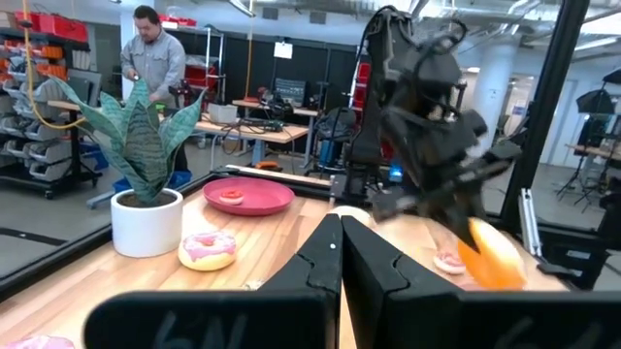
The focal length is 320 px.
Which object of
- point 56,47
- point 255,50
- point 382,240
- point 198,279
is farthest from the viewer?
point 255,50

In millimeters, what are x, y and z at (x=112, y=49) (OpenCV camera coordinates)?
(-2592, -1652, 4012)

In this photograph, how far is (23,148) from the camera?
266.2cm

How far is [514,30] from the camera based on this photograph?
427.5cm

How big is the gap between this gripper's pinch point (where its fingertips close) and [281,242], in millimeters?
448

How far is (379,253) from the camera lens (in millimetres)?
75

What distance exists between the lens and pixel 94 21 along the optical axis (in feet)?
12.78

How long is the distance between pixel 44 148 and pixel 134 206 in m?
2.98

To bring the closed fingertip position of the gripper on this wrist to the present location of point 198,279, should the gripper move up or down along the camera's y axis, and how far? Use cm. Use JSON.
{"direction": "down", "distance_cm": 11.6}

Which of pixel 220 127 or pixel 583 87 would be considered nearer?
pixel 220 127

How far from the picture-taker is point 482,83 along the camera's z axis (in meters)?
4.42

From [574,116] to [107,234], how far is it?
5.61 meters

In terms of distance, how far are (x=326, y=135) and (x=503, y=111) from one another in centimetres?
287.3

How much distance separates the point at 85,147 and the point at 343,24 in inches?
132.18

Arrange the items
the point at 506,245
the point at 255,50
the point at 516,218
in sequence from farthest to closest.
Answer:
the point at 255,50 → the point at 516,218 → the point at 506,245

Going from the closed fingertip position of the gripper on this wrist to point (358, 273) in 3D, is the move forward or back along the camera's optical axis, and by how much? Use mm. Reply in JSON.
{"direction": "back", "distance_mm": 31}

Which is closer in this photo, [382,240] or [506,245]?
[382,240]

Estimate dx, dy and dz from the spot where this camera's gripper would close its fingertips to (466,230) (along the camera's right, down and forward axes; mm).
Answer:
(156, 38, 230)

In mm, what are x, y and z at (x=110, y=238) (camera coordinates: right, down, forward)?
(-308, 93, 473)

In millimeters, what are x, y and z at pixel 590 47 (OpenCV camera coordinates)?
(3733, -1762, 4189)

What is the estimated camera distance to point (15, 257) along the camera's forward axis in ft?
5.96

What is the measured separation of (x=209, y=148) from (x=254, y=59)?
52.92 inches

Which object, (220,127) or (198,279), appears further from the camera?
(220,127)

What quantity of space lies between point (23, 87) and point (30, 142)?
47.3 cm

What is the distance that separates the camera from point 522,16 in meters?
4.19

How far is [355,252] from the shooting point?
0.08m

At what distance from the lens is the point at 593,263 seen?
0.66 m
